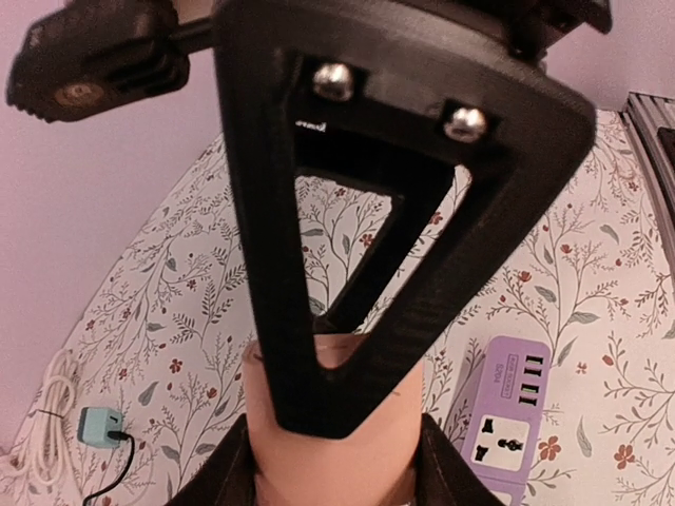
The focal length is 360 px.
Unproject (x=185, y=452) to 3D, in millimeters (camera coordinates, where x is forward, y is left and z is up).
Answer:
(273, 136, -187)

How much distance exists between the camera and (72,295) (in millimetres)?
423

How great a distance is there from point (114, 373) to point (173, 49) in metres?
0.405

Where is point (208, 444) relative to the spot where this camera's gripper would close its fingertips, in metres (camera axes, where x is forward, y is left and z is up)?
(0.182, 0.112, -0.122)

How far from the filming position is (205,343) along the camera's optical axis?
349mm

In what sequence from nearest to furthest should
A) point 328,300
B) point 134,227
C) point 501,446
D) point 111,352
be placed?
point 501,446, point 328,300, point 111,352, point 134,227

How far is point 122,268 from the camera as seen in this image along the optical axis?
477mm

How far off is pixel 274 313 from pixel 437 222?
329mm

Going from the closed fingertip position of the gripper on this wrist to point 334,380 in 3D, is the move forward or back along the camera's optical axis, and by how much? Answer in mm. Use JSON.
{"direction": "back", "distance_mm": 28}

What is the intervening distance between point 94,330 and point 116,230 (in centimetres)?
16.0

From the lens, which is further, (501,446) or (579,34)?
(579,34)

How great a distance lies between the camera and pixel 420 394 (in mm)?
77

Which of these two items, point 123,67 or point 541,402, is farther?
point 541,402

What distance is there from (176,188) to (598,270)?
61.2cm

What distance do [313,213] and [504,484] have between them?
0.344m

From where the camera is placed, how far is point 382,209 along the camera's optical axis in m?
0.403

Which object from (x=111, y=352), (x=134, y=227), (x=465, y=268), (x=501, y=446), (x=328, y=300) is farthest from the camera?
(x=134, y=227)

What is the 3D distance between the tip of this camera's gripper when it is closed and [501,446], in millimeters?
164

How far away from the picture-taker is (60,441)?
0.296 m

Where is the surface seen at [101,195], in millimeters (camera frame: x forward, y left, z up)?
(457, 346, 78)

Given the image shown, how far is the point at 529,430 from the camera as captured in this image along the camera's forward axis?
0.624 feet

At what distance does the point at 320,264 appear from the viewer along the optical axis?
14.80 inches

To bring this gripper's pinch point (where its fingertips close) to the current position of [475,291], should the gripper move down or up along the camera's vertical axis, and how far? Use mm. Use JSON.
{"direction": "up", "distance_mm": 45}

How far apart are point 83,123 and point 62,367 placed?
1.098ft

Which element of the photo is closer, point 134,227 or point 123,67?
point 123,67

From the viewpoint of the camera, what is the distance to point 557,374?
232mm

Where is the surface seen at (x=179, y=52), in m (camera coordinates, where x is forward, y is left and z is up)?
(0.079, 0.040, 0.051)
